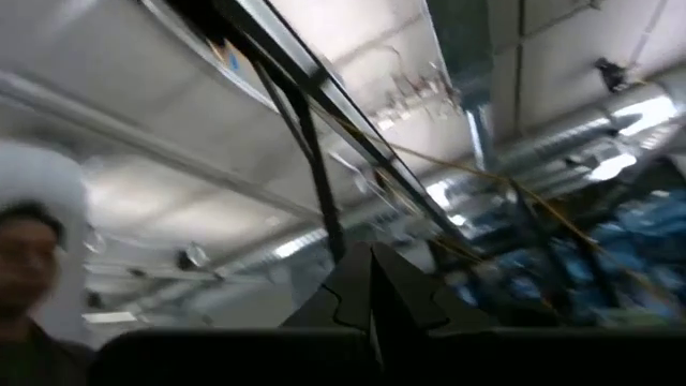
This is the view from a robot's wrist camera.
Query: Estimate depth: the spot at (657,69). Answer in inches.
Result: 151.2 in.
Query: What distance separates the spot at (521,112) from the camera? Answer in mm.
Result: 4001 mm.
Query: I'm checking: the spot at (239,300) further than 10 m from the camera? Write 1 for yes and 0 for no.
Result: 0
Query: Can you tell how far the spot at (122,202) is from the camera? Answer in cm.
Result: 356.0 cm.
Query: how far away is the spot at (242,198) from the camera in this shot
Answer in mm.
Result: 4265 mm.
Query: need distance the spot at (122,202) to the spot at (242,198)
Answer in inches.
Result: 49.8 in.
